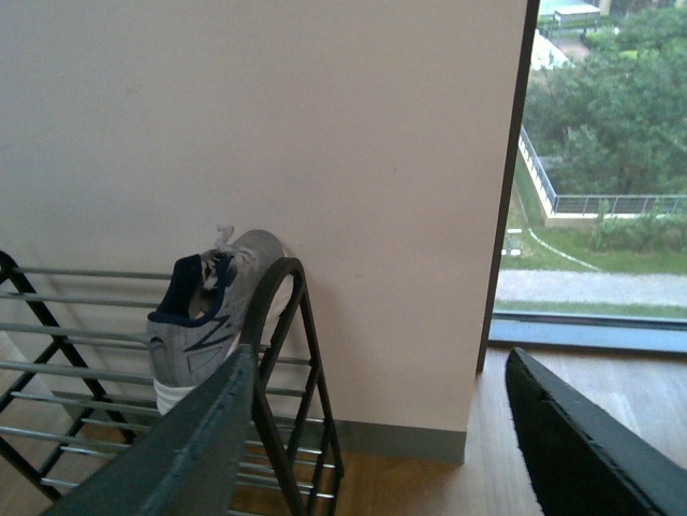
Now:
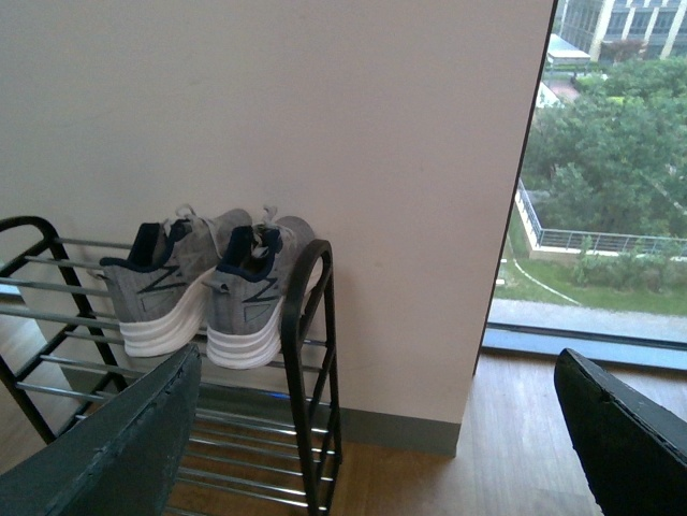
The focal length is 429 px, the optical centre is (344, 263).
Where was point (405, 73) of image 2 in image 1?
[365, 61]
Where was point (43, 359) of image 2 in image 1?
[14, 396]
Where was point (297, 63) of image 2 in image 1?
[241, 60]
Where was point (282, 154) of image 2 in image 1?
[238, 163]
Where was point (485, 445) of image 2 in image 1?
[495, 449]
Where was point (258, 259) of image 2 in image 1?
[211, 291]
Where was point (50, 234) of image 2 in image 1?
[8, 264]
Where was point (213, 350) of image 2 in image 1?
[160, 403]
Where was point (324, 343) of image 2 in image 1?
[308, 362]
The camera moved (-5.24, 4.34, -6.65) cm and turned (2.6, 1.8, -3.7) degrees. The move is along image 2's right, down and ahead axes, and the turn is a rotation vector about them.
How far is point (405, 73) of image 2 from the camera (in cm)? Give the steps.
In image 1: (365, 61)
Lens distortion: small
With the camera's turn undone = (365, 61) rotated by (-2.6, -1.8, 3.7) degrees = (363, 86)
Parallax in x = 363 - 405 = -42 px
Pixels from centre = 363 - 344 = 19 px
Depth = (focal length * move right - pixels from centre * move ahead) / parallax = (429 * (-5.24) - 19 * (-6.65)) / (-42) = (-2247.96 - (-126.35)) / (-42) = -2121.61 / (-42) = 50.5 cm
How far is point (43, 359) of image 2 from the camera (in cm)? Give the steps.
In image 1: (14, 396)
Lens distortion: small
With the camera's turn undone = (14, 396) rotated by (-2.6, -1.8, 3.7) degrees = (-22, 398)
Parallax in x = -22 - 43 = -65 px
Pixels from centre = -22 - 344 = -366 px
Depth = (focal length * move right - pixels from centre * move ahead) / parallax = (429 * (-5.24) - (-366) * (-6.65)) / (-65) = (-2247.96 - 2433.9) / (-65) = -4681.86 / (-65) = 72.0 cm
